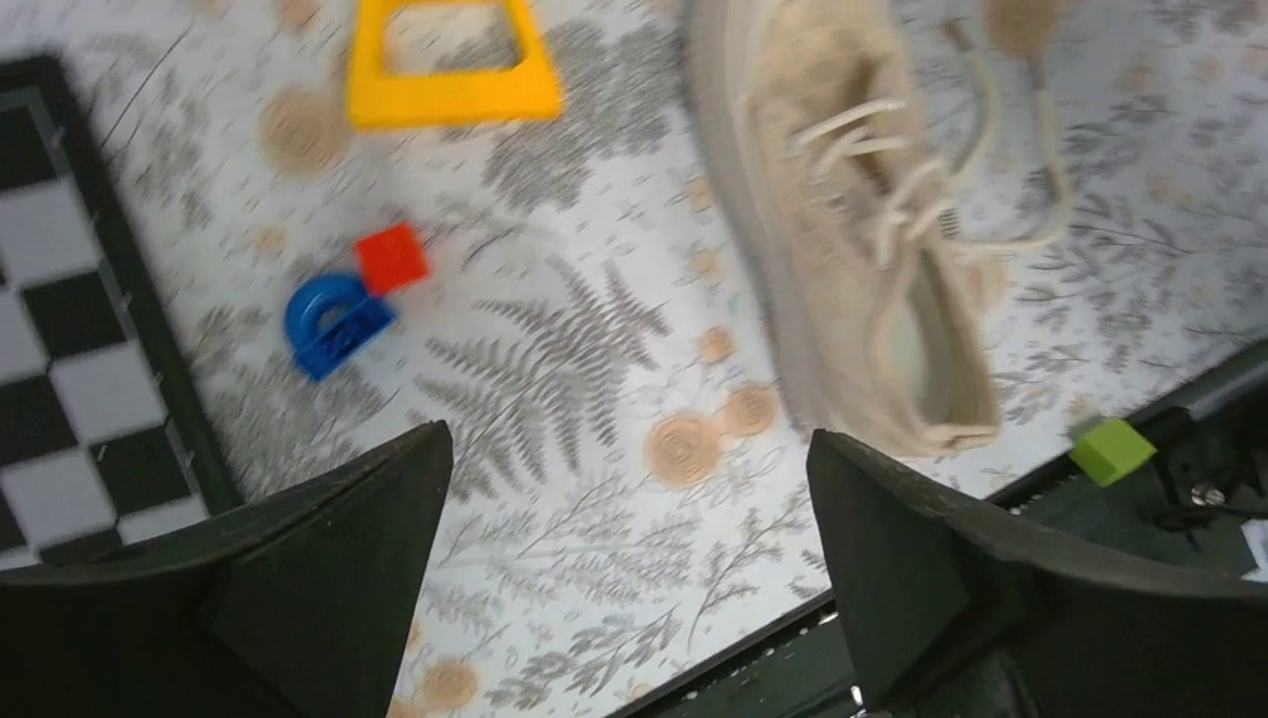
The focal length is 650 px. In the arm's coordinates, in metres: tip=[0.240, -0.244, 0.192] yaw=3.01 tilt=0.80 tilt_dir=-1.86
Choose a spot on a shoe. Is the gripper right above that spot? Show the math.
Shoe: pixel (833, 183)
Going straight down, the gripper lands at: (577, 371)
Error right in the image ≈ 0.104 m
Error up in the image ≈ 0.085 m
Image right, in the arm's axes = (cos(yaw), sin(yaw)) = (cos(3.01), sin(3.01)) = (-0.991, 0.131)
Image up, in the arm's axes = (-sin(yaw), cos(yaw)) = (-0.131, -0.991)
Move = error right × image right + error up × image up = 0.104 × (-0.991, 0.131) + 0.085 × (-0.131, -0.991) = (-0.114, -0.071) m
Target = tip + move = (0.240, -0.244) + (-0.114, -0.071) = (0.126, -0.315) m
Distance to move = √((-0.114)² + (-0.071)²) = 0.134 m
Lined up (within 0.02 m)? 0.134 ≥ 0.02, so no
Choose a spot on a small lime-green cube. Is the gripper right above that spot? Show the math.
Small lime-green cube: pixel (1111, 452)
Going straight down, the gripper lands at: (577, 371)
Error right in the image ≈ 0.296 m
Error up in the image ≈ -0.047 m
Image right, in the arm's axes = (cos(yaw), sin(yaw)) = (cos(3.01), sin(3.01)) = (-0.991, 0.131)
Image up, in the arm's axes = (-sin(yaw), cos(yaw)) = (-0.131, -0.991)
Move = error right × image right + error up × image up = 0.296 × (-0.991, 0.131) + (-0.047) × (-0.131, -0.991) = (-0.287, 0.085) m
Target = tip + move = (0.240, -0.244) + (-0.287, 0.085) = (-0.047, -0.159) m
Distance to move = √((-0.287)² + 0.085²) = 0.299 m
Lined up (within 0.02 m)? 0.299 ≥ 0.02, so no
